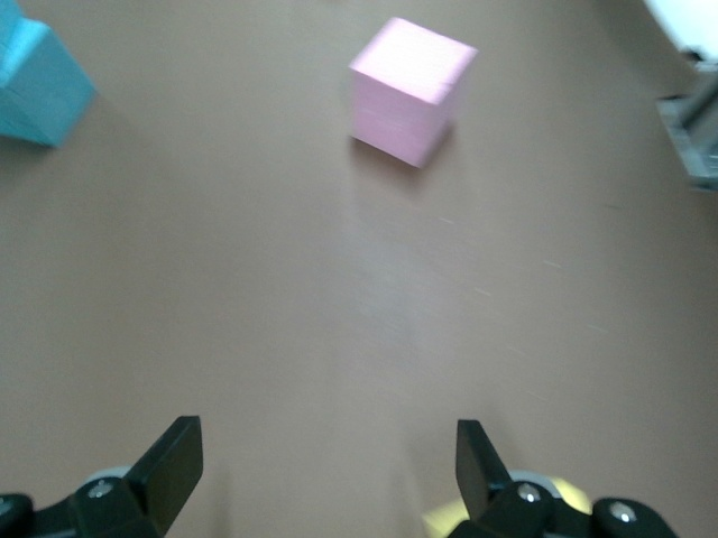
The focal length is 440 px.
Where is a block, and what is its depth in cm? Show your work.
Pixel: (410, 73)
Edges: (379, 148), (427, 30)
Apparent size = sqrt((427 - 379)^2 + (148 - 30)^2) = 127 px
True size: about 8.4 cm
Distance = focal length * true size / apparent size = 440 * 8.4 / 127 = 29.1 cm
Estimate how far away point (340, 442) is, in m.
0.244
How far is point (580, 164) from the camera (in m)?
0.325
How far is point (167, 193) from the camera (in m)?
0.312
